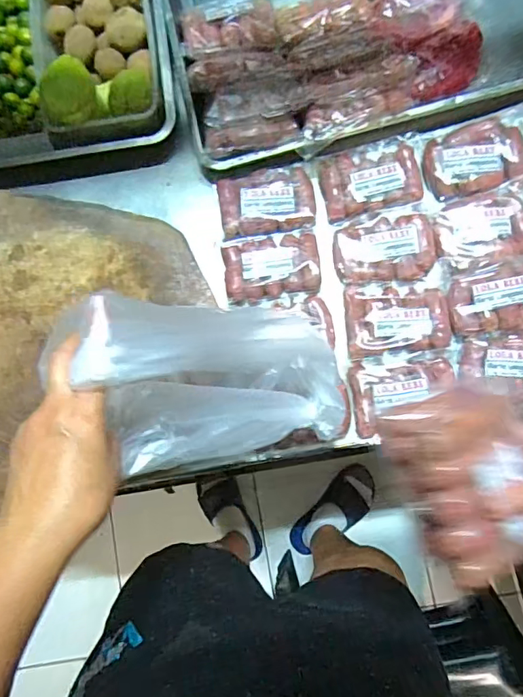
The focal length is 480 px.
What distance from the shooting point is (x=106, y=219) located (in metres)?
0.601

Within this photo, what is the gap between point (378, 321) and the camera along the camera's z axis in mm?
622

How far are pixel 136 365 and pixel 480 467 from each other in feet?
0.864

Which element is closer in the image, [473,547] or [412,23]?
[473,547]

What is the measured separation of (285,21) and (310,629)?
0.763 meters

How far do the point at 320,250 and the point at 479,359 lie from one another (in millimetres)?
254

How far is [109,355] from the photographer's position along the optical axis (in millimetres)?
336

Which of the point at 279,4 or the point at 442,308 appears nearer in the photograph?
the point at 442,308

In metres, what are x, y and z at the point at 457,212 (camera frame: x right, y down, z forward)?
(0.254, -0.176, 0.628)

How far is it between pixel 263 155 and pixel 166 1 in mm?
262

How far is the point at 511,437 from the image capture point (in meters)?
0.372

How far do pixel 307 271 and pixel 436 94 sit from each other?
30.1 centimetres

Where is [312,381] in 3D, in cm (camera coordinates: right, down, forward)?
(5.6, 3.6, 53.3)

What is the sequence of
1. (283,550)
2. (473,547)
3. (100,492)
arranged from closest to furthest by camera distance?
(100,492) → (473,547) → (283,550)

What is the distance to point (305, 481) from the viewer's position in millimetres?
1254

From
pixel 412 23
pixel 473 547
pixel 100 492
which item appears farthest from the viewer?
pixel 412 23

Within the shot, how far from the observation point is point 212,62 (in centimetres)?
64.5

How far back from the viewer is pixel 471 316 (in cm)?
61.9

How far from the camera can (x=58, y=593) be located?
92.3 centimetres

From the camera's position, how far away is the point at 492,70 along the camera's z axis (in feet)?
2.192

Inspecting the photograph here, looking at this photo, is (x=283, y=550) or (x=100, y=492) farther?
(x=283, y=550)

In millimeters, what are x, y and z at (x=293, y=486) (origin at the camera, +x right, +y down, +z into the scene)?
(82, 357, 1256)

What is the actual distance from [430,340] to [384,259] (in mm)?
121
